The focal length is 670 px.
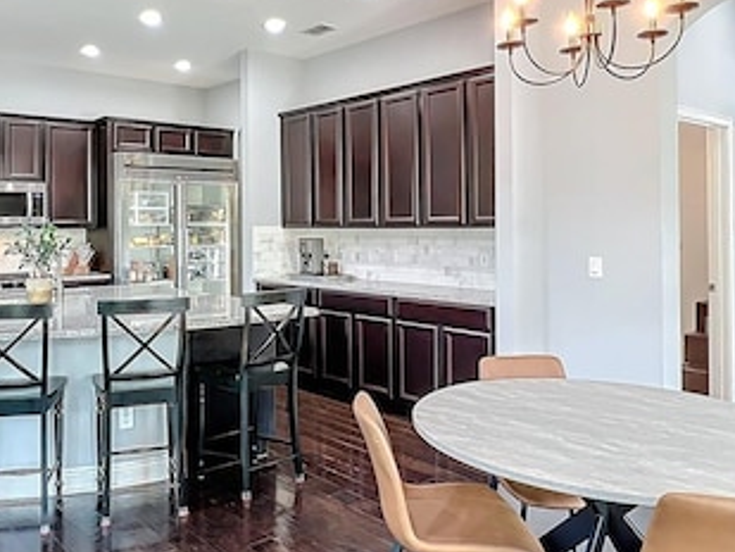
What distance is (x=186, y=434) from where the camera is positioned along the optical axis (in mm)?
3576

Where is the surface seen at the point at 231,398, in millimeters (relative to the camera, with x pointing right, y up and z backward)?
(-810, -704, -3902)

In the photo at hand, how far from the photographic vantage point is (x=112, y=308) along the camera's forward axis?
9.64ft

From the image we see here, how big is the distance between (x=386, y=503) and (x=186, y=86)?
251 inches

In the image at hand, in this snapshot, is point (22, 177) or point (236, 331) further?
point (22, 177)

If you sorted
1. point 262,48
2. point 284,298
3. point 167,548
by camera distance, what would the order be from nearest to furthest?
1. point 167,548
2. point 284,298
3. point 262,48

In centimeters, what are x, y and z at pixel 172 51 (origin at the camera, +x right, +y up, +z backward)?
(-181, 208, -588)

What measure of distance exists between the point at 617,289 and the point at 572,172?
73 cm

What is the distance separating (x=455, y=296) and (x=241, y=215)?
2368mm

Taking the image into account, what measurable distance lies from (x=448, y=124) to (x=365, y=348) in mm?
1838

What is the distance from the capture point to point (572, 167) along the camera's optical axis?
4.17 m

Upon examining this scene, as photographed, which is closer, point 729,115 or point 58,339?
point 58,339

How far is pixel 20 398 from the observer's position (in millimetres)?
2932

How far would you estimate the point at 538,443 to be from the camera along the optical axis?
201cm

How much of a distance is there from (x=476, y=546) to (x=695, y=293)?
17.6 ft

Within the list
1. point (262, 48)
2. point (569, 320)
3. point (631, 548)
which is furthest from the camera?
point (262, 48)

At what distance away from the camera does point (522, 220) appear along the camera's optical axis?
4.27m

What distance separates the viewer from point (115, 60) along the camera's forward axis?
6.15m

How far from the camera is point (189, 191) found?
21.1ft

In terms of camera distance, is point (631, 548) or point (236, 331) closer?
point (631, 548)

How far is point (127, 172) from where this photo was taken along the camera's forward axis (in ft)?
20.1

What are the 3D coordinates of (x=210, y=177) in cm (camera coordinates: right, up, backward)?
(-156, 98, -638)

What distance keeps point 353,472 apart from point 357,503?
0.42 metres
